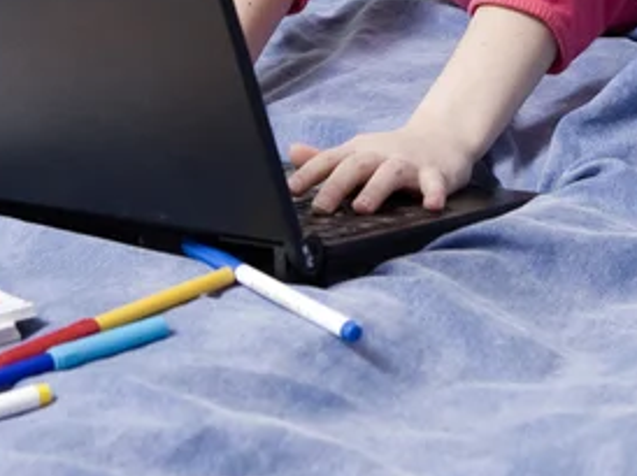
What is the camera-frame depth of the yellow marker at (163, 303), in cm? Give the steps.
Opposite edges: (96, 328), (233, 274)
Physical size across the line of sight ≈ 6.9 cm
Size in the image = √((233 − 96)² + (328 − 274)²) = 147 px
Focal length ≈ 1880 px
Distance from the camera = focal length × physical size ÷ size in the image = 1880 × 6.9 ÷ 147 = 88.2 cm
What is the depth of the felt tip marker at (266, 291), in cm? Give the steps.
Opposite edges: (184, 242), (361, 338)
Physical size across the line of sight ≈ 9.3 cm
Size in the image = √((361 − 184)² + (338 − 242)²) = 201 px
Distance from the camera = focal length × physical size ÷ size in the image = 1880 × 9.3 ÷ 201 = 87.0 cm
